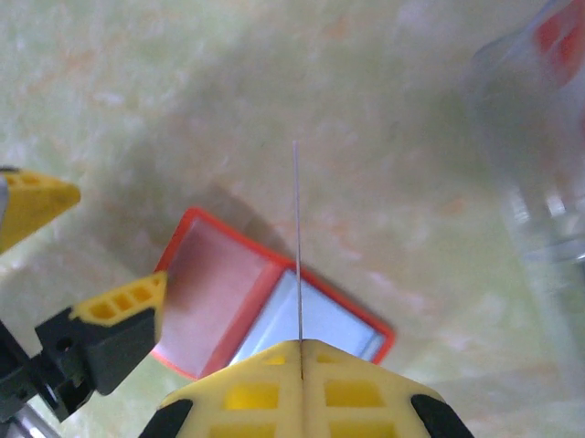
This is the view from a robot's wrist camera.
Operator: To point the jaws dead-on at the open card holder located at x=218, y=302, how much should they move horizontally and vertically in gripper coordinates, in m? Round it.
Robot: 0.05 left and 0.08 down
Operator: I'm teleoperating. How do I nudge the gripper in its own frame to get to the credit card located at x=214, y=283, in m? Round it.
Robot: 0.06 left, 0.06 down and 0.13 forward
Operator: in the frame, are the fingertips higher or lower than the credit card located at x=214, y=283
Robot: lower
